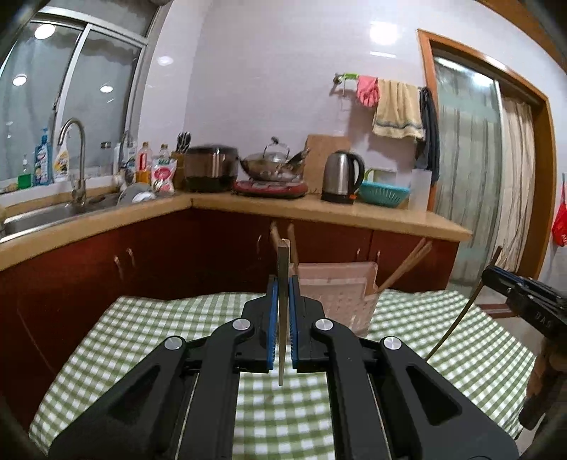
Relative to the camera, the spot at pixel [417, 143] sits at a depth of 40.3 inches.
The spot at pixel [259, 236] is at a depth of 32.0 inches.
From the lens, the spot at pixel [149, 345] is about 12.1 inches away.
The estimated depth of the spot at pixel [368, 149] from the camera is 44.9 inches.
